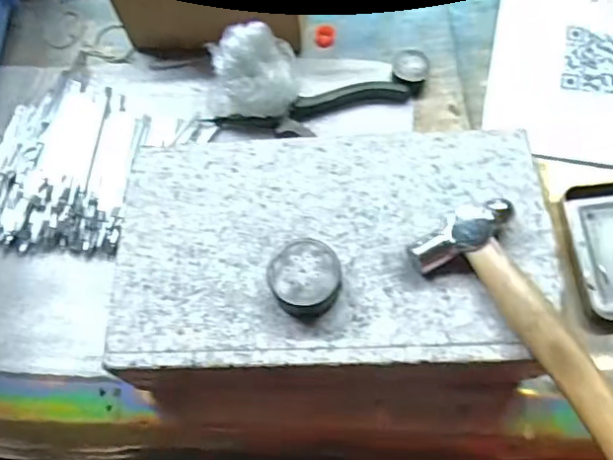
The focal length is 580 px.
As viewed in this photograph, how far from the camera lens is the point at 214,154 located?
35.9 centimetres

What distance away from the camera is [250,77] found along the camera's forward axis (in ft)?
1.39

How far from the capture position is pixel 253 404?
0.57m

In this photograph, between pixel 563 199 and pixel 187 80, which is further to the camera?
pixel 187 80

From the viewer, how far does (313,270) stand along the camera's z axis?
30.2 centimetres

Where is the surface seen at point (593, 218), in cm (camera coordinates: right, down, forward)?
(20.2, -0.8, 40.8)

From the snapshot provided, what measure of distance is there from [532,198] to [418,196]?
0.07 metres

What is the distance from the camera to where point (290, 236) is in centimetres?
33.3

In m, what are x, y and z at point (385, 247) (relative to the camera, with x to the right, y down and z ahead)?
(0.044, 0.010, 0.326)

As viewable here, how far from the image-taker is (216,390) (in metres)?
0.57

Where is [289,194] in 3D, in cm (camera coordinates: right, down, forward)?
(-1.0, -2.1, 34.4)

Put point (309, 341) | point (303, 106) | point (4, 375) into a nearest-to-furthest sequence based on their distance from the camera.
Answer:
point (309, 341) < point (4, 375) < point (303, 106)

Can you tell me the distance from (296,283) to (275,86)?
189 millimetres

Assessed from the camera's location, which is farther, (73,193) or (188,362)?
(73,193)

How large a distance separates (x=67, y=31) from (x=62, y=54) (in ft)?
0.09

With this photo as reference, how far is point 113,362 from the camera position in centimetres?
31.1

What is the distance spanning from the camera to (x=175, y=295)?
32.3 cm

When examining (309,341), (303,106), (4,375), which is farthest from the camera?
(303,106)

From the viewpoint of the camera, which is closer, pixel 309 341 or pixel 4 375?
pixel 309 341

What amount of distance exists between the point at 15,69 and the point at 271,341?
0.36 metres

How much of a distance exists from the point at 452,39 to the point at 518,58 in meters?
0.06

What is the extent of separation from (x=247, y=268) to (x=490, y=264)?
0.431 ft

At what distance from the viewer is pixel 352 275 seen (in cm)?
32.0
